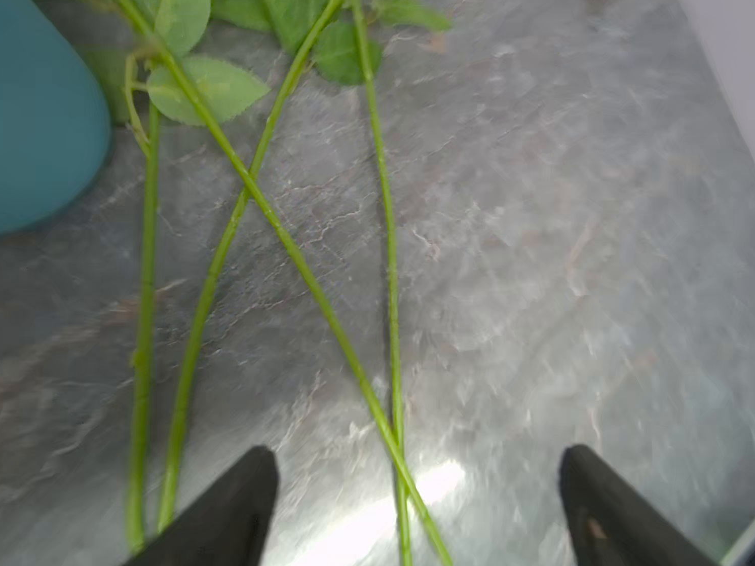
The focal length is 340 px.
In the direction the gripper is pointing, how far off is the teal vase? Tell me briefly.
2.6 in forward.
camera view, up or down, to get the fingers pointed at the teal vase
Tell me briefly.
Direction: up.
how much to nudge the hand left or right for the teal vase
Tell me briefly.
5.4 in left or so.
